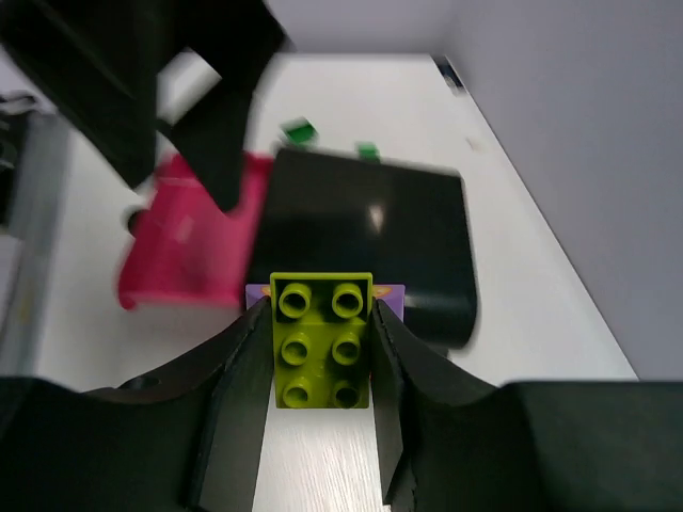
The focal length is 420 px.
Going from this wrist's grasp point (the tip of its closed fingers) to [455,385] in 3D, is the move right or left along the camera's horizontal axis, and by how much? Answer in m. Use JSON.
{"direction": "right", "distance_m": 0.027}

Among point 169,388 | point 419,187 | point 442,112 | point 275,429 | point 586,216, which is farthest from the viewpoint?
point 442,112

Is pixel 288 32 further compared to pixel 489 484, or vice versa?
pixel 288 32

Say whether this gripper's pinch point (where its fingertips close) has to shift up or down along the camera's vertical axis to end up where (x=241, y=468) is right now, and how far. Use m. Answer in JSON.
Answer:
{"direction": "down", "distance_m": 0.030}

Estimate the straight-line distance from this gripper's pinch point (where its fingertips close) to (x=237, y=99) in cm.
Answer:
16.6

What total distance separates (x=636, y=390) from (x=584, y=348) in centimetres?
60.4

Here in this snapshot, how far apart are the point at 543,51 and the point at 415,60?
297 mm

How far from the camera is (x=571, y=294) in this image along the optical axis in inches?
23.44

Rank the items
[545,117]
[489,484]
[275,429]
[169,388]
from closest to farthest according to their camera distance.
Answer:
[489,484]
[169,388]
[275,429]
[545,117]

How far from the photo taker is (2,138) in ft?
1.852

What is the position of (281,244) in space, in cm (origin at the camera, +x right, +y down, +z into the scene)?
(-4.9, -1.4, 34.0)

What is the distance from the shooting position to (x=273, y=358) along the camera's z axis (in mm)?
134

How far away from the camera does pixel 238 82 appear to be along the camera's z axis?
0.253 meters

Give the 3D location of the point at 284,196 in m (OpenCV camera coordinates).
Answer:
(-0.051, -0.058, 0.370)

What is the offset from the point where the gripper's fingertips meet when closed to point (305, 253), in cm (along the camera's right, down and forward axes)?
(-2.3, -2.4, 19.0)

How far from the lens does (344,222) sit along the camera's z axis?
36.3cm

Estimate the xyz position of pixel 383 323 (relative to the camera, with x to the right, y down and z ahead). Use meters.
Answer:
(0.012, 0.017, 0.119)

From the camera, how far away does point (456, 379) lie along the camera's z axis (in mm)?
80

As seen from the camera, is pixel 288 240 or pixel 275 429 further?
pixel 275 429

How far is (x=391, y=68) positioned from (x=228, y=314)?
61.3cm

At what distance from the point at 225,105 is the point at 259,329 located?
0.186m

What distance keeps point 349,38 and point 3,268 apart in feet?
2.376

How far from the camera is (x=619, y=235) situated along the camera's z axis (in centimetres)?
54.6

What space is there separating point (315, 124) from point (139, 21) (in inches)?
22.46

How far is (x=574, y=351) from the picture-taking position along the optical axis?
0.545 meters

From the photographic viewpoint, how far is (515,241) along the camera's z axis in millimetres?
634

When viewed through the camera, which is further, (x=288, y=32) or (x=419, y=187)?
(x=288, y=32)
